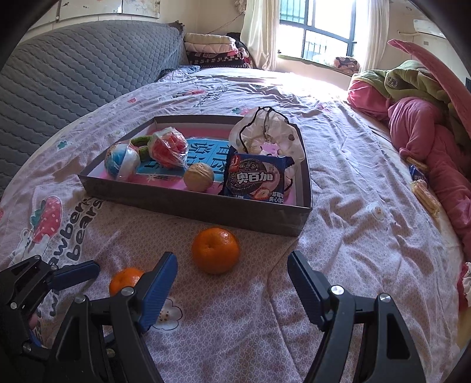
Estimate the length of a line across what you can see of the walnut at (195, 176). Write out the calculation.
True size ≈ 3.3 cm
Opposite edges: (183, 175), (214, 179)
Size in the image = √((214 − 183)² + (179 − 175)²) = 31 px
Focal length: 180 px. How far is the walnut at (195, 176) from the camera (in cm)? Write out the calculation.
Depth = focal length × true size / size in the image = 180 × 3.3 / 31 = 19.2 cm
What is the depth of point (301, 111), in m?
0.440
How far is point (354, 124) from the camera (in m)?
0.397
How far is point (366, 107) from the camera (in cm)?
56.6
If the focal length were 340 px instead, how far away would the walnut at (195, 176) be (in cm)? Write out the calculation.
Depth = focal length × true size / size in the image = 340 × 3.3 / 31 = 36.2 cm
